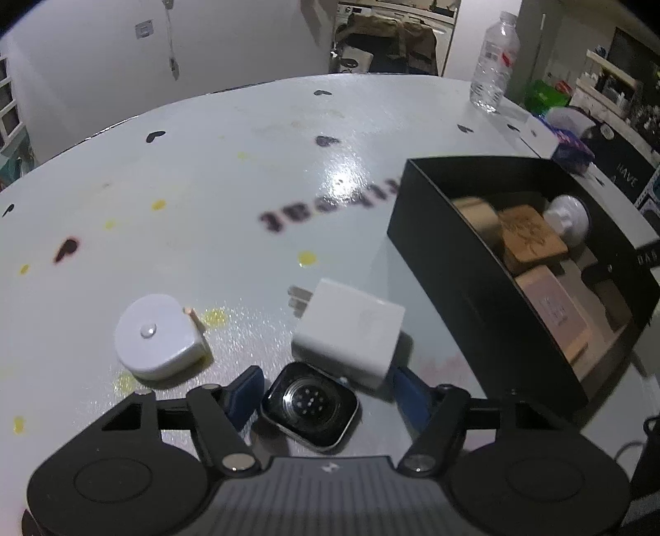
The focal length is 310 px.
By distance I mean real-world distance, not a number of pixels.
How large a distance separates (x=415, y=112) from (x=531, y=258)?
31.1 cm

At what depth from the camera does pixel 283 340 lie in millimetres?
177

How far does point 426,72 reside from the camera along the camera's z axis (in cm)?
98.6

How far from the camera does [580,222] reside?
8.29 inches

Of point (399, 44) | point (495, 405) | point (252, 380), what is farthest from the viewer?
point (399, 44)

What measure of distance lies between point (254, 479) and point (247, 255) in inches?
6.84

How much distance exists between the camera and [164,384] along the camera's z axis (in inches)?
6.08

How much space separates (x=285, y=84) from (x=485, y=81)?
37.3 centimetres

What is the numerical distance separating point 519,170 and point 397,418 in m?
0.240

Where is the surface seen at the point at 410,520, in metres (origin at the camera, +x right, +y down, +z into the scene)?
(0.015, 0.039, 0.043)

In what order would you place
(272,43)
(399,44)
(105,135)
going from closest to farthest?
(105,135) < (272,43) < (399,44)

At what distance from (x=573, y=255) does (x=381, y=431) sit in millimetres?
265

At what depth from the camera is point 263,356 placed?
170 mm

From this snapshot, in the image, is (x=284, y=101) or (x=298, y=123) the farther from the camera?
(x=284, y=101)

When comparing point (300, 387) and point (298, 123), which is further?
point (298, 123)

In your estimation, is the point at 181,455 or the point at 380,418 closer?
the point at 181,455

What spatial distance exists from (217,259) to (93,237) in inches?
5.24

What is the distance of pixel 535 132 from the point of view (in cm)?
36.3

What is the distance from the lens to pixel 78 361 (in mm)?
152

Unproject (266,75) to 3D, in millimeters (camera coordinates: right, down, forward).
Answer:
(-222, -800, 865)

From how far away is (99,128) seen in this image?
680 mm

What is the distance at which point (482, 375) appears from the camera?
0.541ft

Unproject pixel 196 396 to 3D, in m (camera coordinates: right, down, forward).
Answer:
(-0.044, 0.032, 0.093)
